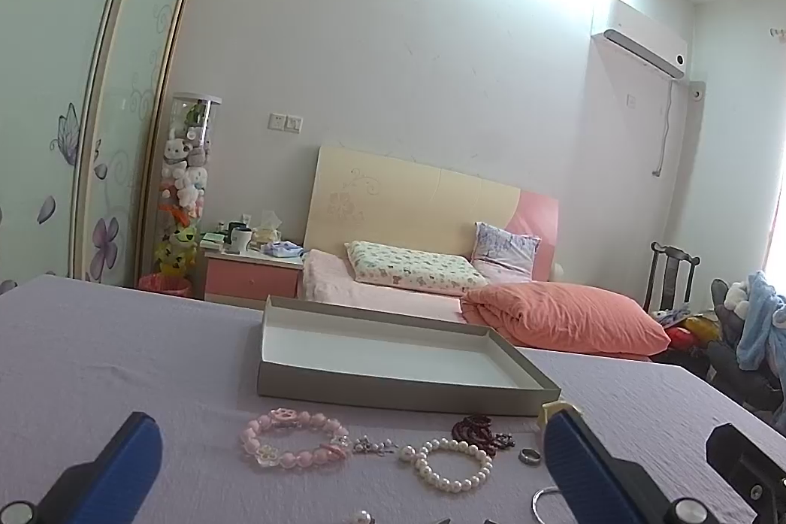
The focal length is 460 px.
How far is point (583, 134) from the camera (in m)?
2.589
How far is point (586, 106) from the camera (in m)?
2.541
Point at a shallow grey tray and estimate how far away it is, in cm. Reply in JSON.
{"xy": [395, 392], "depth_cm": 43.0}
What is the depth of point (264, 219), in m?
2.325
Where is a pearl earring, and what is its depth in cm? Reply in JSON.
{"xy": [361, 522], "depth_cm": 27.2}
